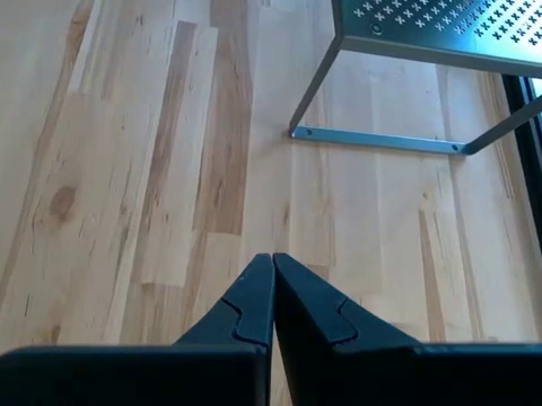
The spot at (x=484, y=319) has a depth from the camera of 36.1 centimeters.
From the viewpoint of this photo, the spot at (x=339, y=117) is 39.8 centimeters away.
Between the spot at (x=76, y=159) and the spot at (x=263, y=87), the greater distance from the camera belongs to the spot at (x=263, y=87).
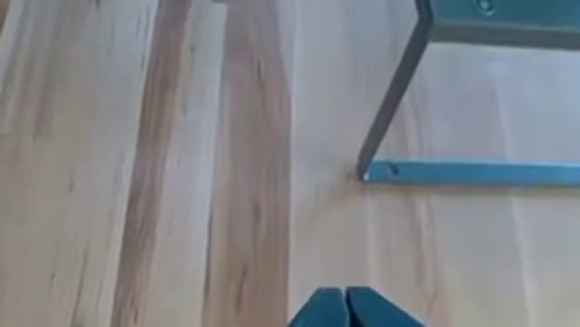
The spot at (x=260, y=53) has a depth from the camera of 42.0 centimeters.
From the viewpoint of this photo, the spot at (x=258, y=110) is 39.8 centimeters away.
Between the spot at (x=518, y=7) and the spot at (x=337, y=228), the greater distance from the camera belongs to the spot at (x=337, y=228).
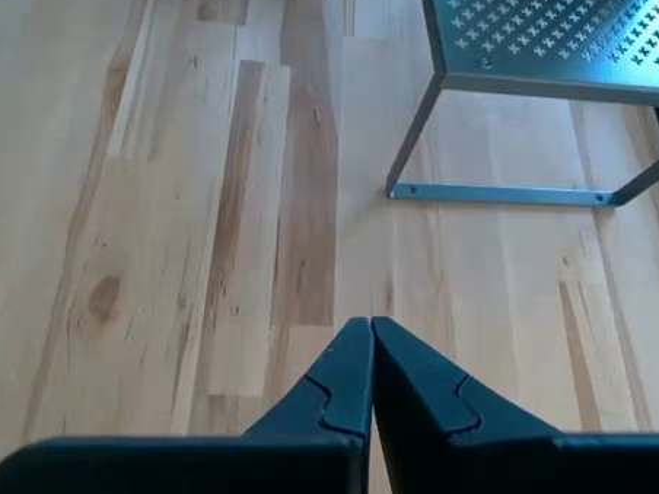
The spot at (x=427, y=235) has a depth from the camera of 37.1 centimeters.
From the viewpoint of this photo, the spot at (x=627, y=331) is 36.4 centimeters away.
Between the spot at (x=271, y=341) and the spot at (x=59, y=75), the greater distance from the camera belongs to the spot at (x=59, y=75).
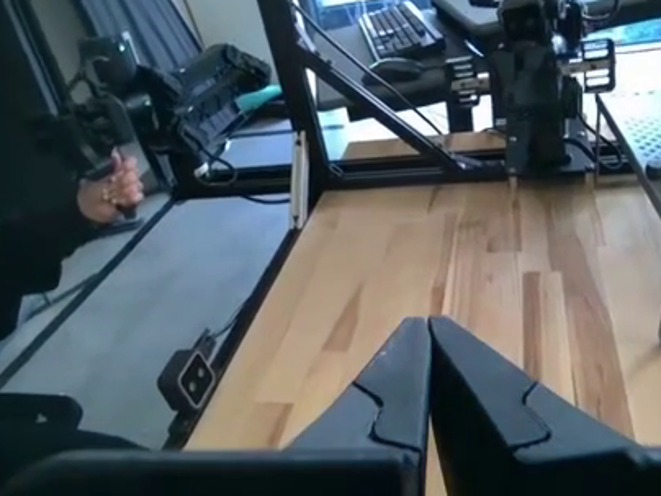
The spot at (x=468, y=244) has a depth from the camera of 67.8 centimeters.
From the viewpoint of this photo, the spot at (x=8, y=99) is 263.3 centimeters away.
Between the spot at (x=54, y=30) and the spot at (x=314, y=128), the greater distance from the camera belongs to the spot at (x=54, y=30).
